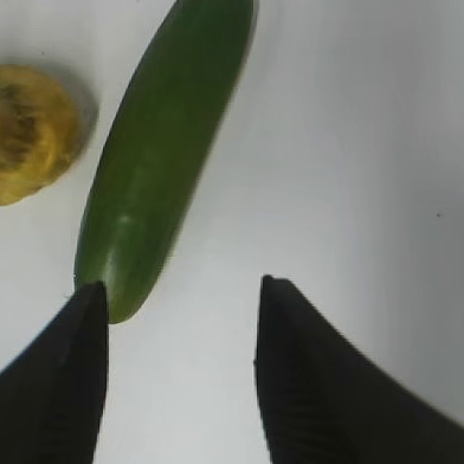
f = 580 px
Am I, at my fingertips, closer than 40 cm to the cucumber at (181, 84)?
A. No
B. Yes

B

